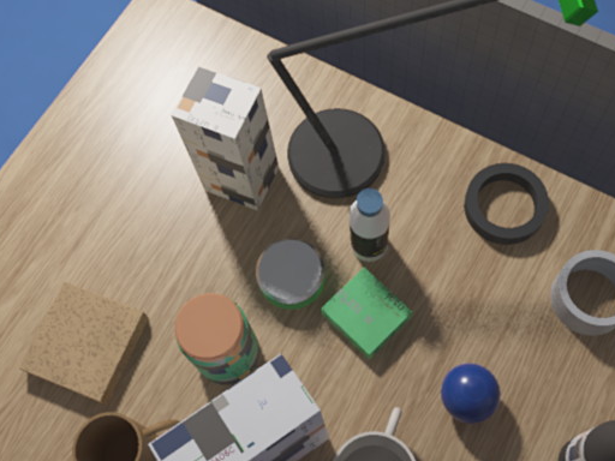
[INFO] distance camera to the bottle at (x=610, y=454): 76 cm
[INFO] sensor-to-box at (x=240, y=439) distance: 75 cm
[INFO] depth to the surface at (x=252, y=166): 97 cm
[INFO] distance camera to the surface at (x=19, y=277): 105 cm
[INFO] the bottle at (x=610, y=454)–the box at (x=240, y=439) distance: 35 cm
